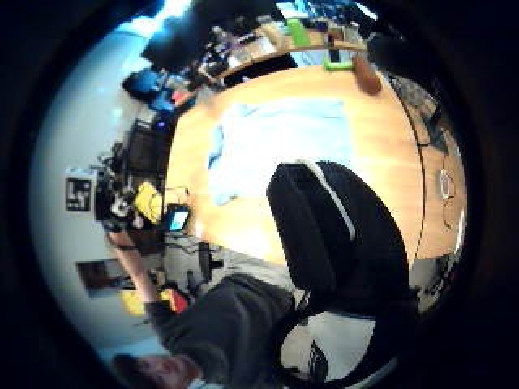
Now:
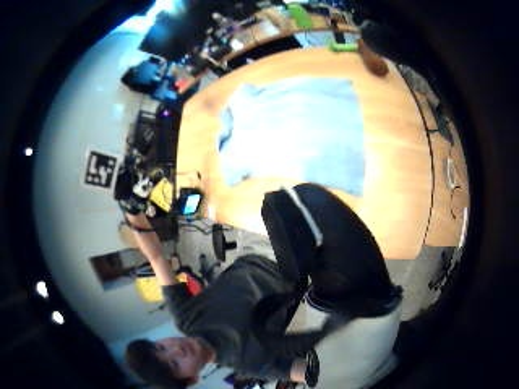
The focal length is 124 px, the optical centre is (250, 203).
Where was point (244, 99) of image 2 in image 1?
[235, 119]
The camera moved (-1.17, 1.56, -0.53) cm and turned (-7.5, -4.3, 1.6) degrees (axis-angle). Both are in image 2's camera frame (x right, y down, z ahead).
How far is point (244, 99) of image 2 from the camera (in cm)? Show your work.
Match in image 1: (235, 119)
Lens distortion: too large to triangulate
Depth by eye ≈ 40.0 cm
